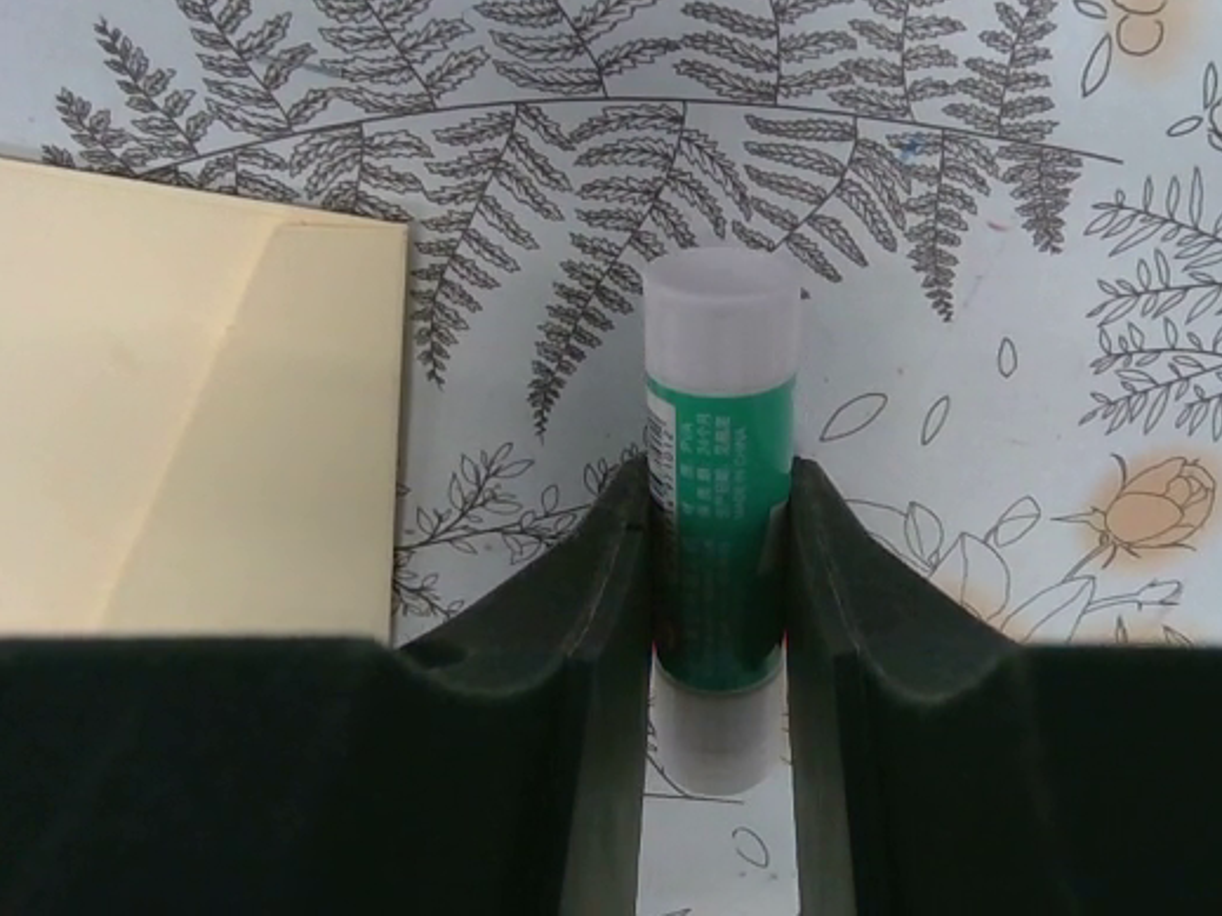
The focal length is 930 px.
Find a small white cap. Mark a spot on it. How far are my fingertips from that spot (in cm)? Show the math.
Where the fingertips would meet: pixel (724, 480), depth ~ 14.9 cm
Small white cap: pixel (719, 302), depth ~ 10.4 cm
Ahead = object depth - fingertip depth = 10.4 - 14.9 = -4.5 cm
Right of the fingertips ~ 0.0 cm
Down from the fingertips ~ -2.6 cm
Total distance = sqrt(ahead**2 + right**2 + down**2) = sqrt((-4.5)**2 + 0.0**2 + (-2.6)**2) = 5.2 cm
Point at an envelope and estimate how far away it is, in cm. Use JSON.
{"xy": [191, 352], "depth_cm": 14.3}
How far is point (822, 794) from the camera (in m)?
0.086
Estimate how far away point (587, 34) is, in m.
0.131
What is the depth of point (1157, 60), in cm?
13.4
